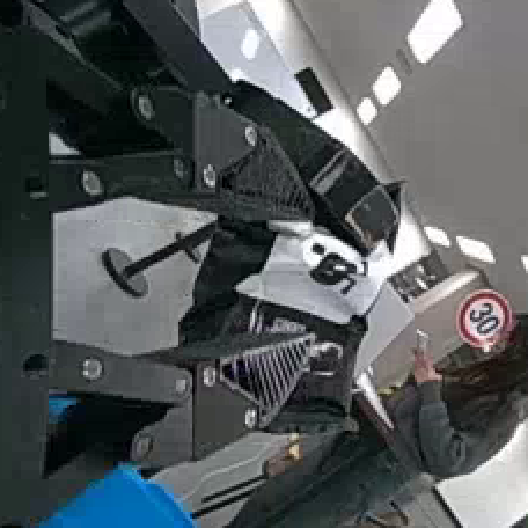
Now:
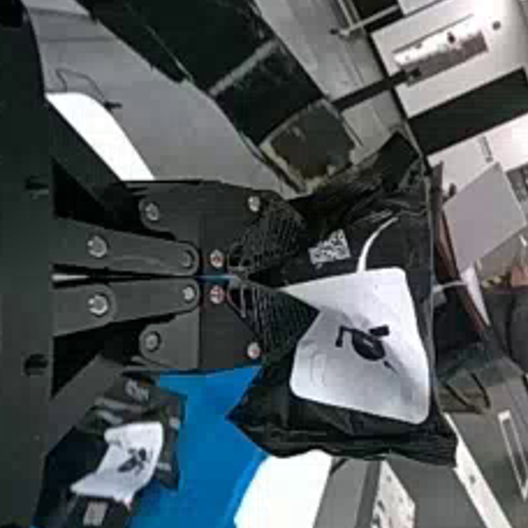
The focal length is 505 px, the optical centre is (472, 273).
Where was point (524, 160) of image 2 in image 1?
[394, 270]
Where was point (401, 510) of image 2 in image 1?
out of view
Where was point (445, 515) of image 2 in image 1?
out of view
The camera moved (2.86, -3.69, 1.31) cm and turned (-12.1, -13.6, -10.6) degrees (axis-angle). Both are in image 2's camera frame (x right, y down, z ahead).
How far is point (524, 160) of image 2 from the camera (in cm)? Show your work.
Same point in image 1: (394, 270)
Lens distortion: small
Without the rotation = (394, 270) rotated by (12.1, 13.6, 10.6) degrees = (526, 159)
Parallax in x = 526 - 524 = 2 px, too small to triangulate
Depth ≈ 782.3 cm
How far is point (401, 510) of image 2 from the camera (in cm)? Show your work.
Same point in image 1: out of view, so can't triangulate
Depth ≈ 276.4 cm
